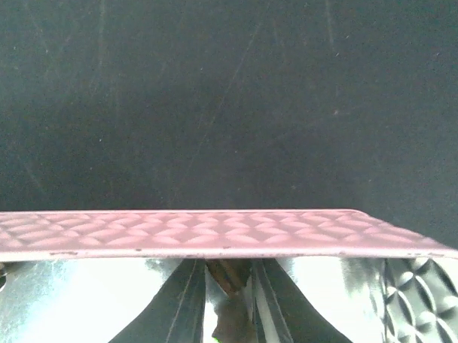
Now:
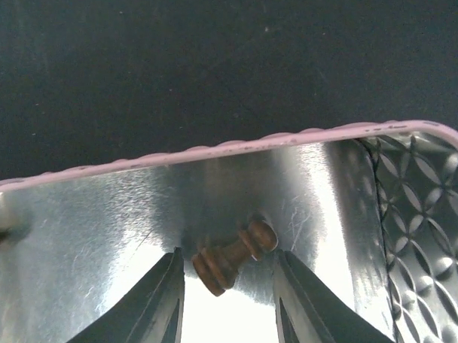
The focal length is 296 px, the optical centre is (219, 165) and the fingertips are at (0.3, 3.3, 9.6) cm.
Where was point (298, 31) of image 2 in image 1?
[364, 119]
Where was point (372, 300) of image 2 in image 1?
out of view
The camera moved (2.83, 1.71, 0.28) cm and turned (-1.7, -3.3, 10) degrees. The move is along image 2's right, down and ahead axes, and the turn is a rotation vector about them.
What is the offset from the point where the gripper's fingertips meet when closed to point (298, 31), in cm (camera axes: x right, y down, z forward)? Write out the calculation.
Match in image 1: (364, 119)
Lens distortion: small
Without the rotation = (364, 119) rotated by (1.7, 3.3, -10) degrees = (375, 82)
Disparity in x = 375 - 298 = 77 px
Pixels from centre = 375 - 219 = 156 px
Depth = (focal length * move right - pixels from centre * move ahead) / disparity = (296 * 2.83 - 156 * 0.28) / 77 = (837.68 - 43.68) / 77 = 794 / 77 = 10.3 cm
Right of the camera = (x - centre x) * depth / focal length = (298 - 219) * 10.3 / 296 = 2.7 cm
Down from the camera = (y - centre y) * depth / focal length = (31 - 165) * 10.3 / 296 = -4.7 cm
From the fingertips = (right, down, depth) - fingertips = (2.7, -4.7, 10.3) - (0.3, 3.3, 9.6) = (2.4, -8.0, 0.7) cm
If I closed now, would that point be between the fingertips? no
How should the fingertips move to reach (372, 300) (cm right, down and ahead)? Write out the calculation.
Match in image 1: out of view, so can't triangulate
Estimated depth ≈ 10.3 cm
Right of the camera = (x - centre x) * depth / focal length = (372 - 219) * 10.3 / 296 = 5.3 cm
Down from the camera = (y - centre y) * depth / focal length = (300 - 165) * 10.3 / 296 = 4.7 cm
From the fingertips = (right, down, depth) - fingertips = (5.3, 4.7, 10.3) - (0.3, 3.3, 9.6) = (5.0, 1.4, 0.7) cm
If I closed now, would that point be between the fingertips? no
